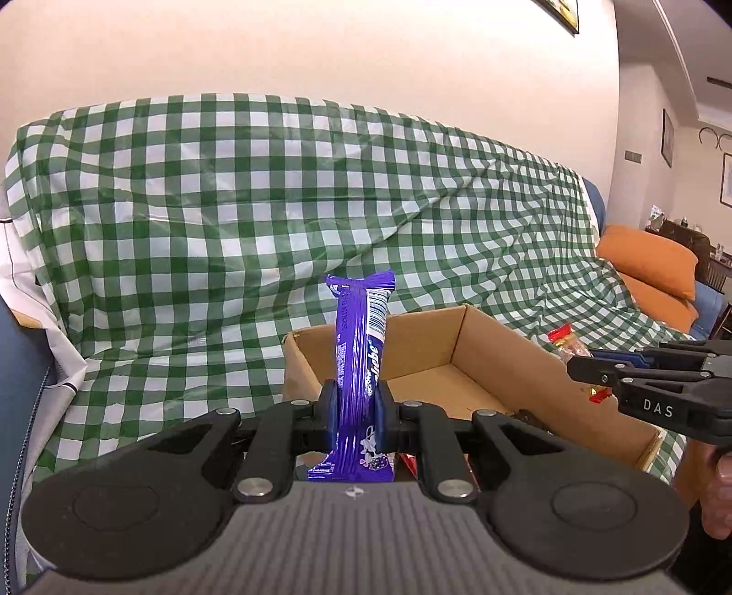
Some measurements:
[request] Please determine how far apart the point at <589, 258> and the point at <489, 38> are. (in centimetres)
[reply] It's about 87.8 cm.
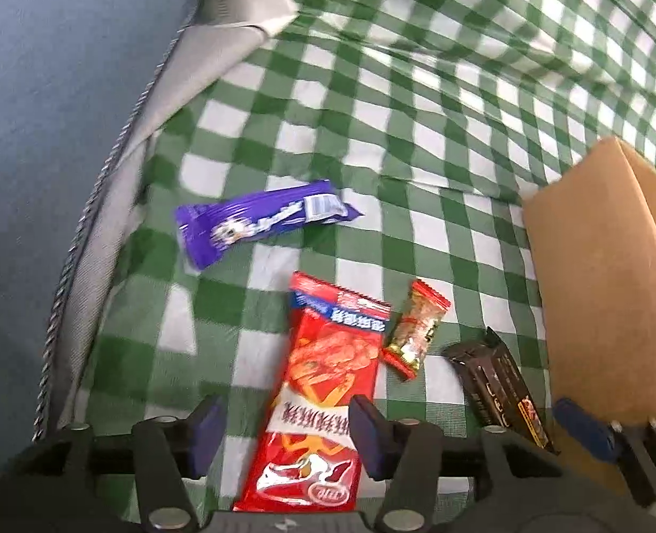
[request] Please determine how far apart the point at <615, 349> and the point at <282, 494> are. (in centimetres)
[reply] It's about 24.7 cm.
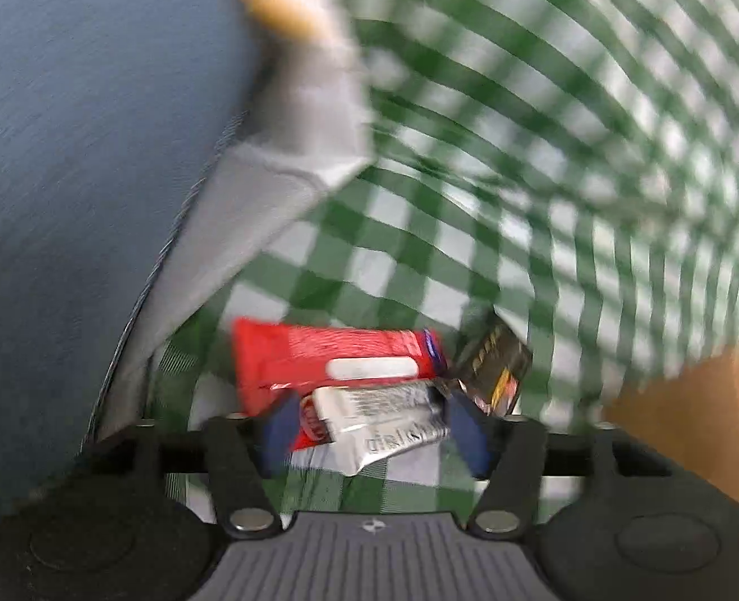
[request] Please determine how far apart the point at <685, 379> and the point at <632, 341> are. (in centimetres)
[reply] It's about 12.9 cm.
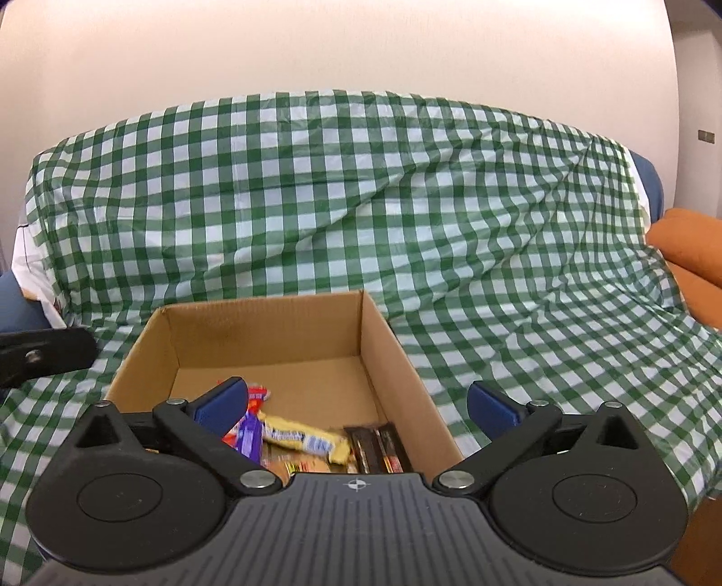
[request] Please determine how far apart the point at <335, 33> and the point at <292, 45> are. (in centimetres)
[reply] It's about 10.9 cm.
